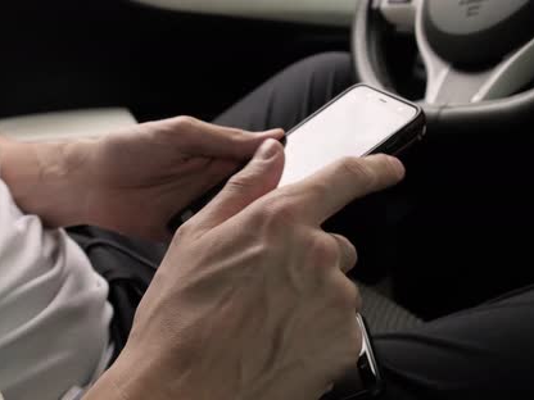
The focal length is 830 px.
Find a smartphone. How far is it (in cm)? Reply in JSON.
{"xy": [340, 135], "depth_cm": 44.1}
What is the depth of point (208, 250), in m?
0.348
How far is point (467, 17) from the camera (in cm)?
48.9
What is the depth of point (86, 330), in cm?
40.8
